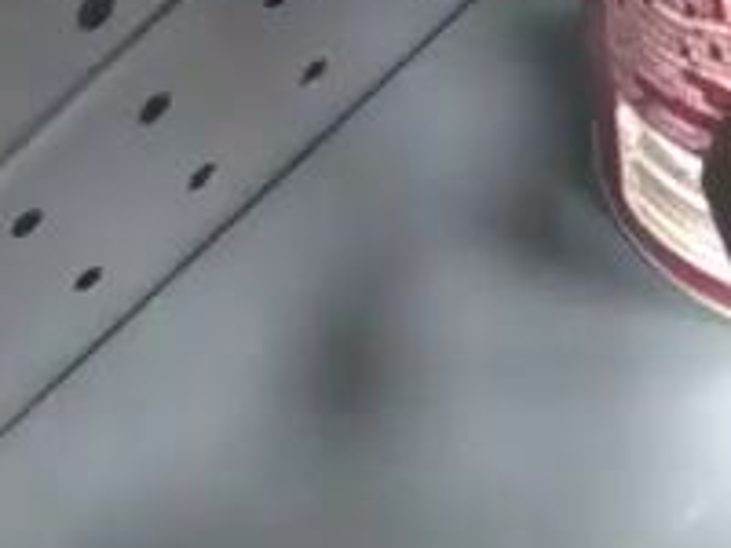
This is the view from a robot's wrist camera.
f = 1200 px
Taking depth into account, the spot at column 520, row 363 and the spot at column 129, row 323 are 62 millimeters apart.
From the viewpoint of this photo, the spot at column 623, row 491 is 184 millimeters away.
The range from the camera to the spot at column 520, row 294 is 196 millimeters.
